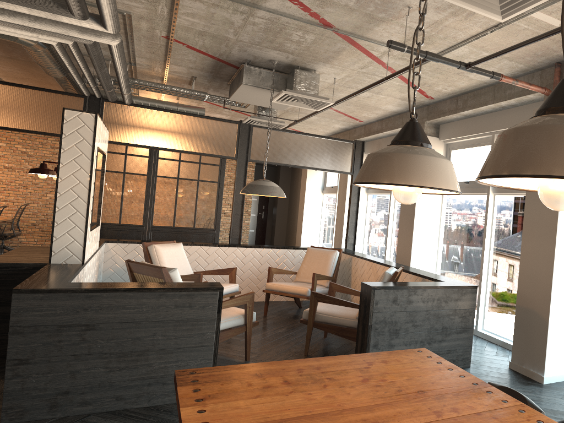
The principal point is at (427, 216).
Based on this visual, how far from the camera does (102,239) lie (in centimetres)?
593

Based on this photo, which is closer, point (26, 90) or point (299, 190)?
point (26, 90)

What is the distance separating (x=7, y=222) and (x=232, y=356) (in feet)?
26.7

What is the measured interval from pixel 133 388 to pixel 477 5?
3.33 m

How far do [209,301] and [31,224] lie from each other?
30.5 ft

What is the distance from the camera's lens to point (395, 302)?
13.6 feet

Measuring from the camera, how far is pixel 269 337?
16.6ft

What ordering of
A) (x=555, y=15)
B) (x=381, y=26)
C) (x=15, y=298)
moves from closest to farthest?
(x=15, y=298), (x=555, y=15), (x=381, y=26)

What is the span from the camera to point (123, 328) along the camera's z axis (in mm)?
3068

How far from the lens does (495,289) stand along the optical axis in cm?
582

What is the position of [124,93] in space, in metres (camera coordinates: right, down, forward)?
(-3.84, -1.55, 5.81)

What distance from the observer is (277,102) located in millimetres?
5593

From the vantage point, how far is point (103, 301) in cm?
300

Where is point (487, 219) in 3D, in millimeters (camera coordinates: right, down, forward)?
(773, 43, 5919)

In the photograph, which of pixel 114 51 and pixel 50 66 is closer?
pixel 114 51

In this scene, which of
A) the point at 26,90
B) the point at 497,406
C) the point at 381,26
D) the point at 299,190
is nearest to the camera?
the point at 497,406

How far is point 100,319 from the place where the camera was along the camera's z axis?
118 inches

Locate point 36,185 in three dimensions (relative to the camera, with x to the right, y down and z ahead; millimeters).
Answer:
(-8290, -640, 9706)

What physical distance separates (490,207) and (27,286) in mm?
4550

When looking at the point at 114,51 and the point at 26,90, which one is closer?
the point at 114,51

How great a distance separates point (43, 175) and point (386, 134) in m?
5.08

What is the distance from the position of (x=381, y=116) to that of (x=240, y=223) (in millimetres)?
2894

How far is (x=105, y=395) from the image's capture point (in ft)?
9.95
